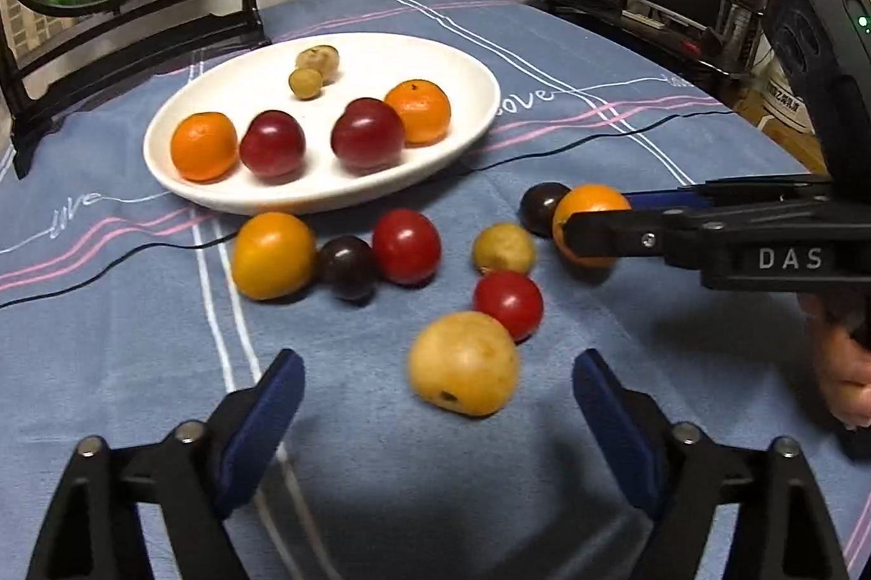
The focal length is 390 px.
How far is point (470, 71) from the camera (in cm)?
28.7
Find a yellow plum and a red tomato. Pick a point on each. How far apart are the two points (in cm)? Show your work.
Yellow plum: pixel (463, 362), depth ≈ 12.1 cm
Red tomato: pixel (508, 304), depth ≈ 14.8 cm
Difference in the image plane ≈ 2.4 cm
Depth difference = 14.8 - 12.1 = 2.7 cm
Total distance = sqrt(difference in the image plane^2 + depth difference^2) = sqrt(2.4^2 + 2.7^2) = 3.6 cm
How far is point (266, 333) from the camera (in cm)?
15.3
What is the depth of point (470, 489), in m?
0.115
